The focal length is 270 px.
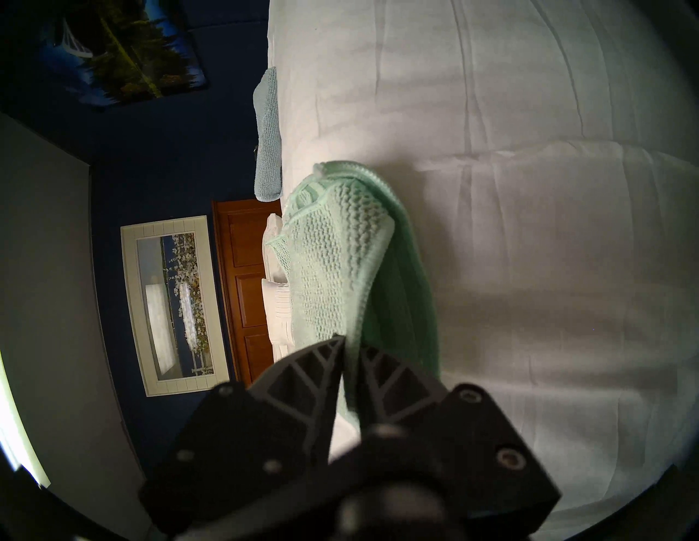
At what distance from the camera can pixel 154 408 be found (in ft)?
6.590

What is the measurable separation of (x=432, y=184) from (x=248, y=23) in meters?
1.497

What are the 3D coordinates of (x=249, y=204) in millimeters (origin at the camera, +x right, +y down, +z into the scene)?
(-775, -510, 2061)

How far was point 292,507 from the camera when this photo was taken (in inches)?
1.73

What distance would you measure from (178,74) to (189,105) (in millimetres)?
298

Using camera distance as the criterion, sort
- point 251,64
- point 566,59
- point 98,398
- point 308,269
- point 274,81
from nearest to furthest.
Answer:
1. point 566,59
2. point 308,269
3. point 274,81
4. point 251,64
5. point 98,398

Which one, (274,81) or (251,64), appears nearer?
(274,81)

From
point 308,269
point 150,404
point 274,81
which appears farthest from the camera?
point 150,404

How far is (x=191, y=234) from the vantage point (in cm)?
205.8

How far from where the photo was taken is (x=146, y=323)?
6.546 ft

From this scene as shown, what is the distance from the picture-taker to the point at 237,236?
205.3 centimetres

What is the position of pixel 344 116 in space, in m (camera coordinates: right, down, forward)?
(-0.001, -0.083, 0.138)

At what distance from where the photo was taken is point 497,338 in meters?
0.113

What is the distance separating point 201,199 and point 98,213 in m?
0.949

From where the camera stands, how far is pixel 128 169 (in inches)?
75.70

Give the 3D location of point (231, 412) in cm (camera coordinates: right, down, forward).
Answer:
(-3.2, 4.0, 6.9)

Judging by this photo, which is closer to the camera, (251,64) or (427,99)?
(427,99)

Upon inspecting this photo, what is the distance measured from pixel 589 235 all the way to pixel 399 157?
89 mm

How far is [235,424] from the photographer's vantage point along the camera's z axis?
0.065 metres

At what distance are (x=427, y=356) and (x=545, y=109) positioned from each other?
122 mm

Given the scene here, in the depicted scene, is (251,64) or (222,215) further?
(222,215)

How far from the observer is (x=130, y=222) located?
1962mm

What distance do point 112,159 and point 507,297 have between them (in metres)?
2.900
